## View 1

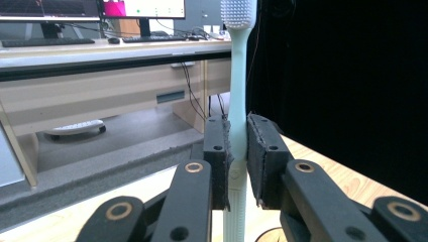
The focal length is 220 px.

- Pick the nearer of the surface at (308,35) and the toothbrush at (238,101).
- The toothbrush at (238,101)
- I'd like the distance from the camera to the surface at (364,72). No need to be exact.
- About 1.0 m
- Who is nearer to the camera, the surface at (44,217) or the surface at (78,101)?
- The surface at (44,217)
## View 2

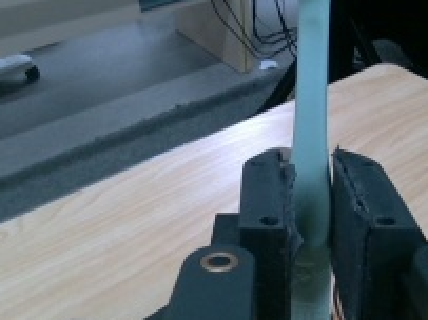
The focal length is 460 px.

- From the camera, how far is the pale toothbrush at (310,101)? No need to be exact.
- About 0.1 m
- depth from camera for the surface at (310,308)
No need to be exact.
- About 0.1 m
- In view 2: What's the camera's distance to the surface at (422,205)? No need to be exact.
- About 0.4 m
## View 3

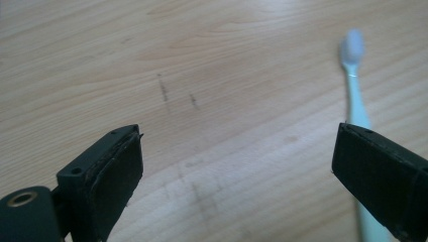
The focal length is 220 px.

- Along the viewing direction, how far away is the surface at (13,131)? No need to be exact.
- About 0.2 m
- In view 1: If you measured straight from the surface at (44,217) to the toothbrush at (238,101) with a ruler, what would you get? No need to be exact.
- About 0.4 m
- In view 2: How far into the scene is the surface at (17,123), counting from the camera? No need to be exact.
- About 1.7 m
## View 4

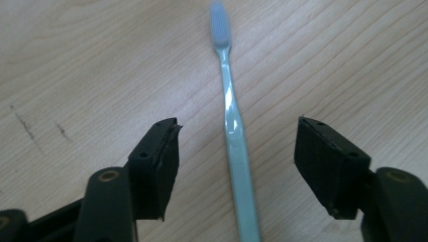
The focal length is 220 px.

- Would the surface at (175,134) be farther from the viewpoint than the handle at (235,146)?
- No
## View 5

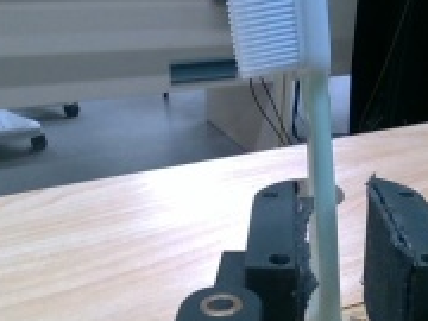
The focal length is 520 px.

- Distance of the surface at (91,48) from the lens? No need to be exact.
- About 1.4 m
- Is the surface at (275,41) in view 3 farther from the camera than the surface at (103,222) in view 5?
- No
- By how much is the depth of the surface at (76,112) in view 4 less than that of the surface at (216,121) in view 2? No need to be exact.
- 1.5 m
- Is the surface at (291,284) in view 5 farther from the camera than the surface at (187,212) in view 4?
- No
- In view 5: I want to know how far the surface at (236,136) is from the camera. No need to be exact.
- About 1.9 m
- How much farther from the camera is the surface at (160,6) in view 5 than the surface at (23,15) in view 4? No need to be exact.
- 1.2 m
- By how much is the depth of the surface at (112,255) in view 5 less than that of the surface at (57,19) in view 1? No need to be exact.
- 1.0 m
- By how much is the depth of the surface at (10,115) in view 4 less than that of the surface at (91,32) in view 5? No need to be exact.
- 1.2 m
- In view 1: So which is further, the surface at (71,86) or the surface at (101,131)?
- The surface at (101,131)
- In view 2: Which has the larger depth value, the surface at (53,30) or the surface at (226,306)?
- The surface at (53,30)
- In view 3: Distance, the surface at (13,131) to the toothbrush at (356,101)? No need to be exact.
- About 0.3 m
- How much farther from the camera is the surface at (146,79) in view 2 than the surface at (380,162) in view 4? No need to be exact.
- 1.7 m
